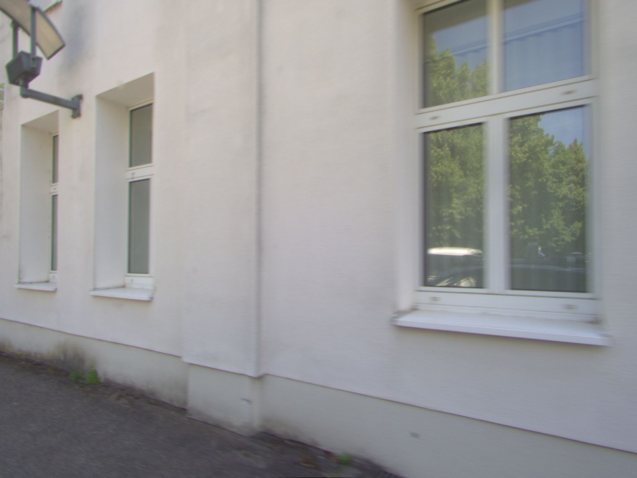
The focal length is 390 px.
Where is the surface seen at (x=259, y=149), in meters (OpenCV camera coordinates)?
(-0.48, -0.70, 3.19)

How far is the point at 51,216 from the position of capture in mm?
6019

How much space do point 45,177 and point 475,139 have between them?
6.13 meters

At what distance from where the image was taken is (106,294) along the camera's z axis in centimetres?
434

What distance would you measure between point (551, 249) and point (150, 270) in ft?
13.5

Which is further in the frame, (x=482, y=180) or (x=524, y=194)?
(x=482, y=180)

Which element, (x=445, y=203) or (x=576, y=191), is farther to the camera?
(x=445, y=203)

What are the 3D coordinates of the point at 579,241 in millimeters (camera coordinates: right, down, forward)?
(1892, 21, 2846)

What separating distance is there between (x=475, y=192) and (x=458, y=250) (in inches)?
18.8

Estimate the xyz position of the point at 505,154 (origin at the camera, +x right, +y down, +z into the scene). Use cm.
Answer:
(127, -55, 268)

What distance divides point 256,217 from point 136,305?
1.91m

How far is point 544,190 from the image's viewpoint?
2.97 meters

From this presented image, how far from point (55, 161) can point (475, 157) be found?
6078 mm

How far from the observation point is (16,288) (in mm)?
5684

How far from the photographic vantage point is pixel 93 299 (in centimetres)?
457

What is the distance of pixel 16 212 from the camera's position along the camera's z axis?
577 cm

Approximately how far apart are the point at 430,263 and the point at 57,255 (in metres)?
4.65

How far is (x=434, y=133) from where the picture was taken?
9.70 feet

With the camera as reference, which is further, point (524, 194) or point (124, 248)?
point (124, 248)

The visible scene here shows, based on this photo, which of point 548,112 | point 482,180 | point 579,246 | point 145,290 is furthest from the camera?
point 145,290

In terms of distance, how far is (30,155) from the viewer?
5839 millimetres

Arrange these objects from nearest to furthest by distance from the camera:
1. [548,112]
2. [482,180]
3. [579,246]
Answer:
1. [548,112]
2. [579,246]
3. [482,180]

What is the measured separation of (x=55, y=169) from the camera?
19.8 ft
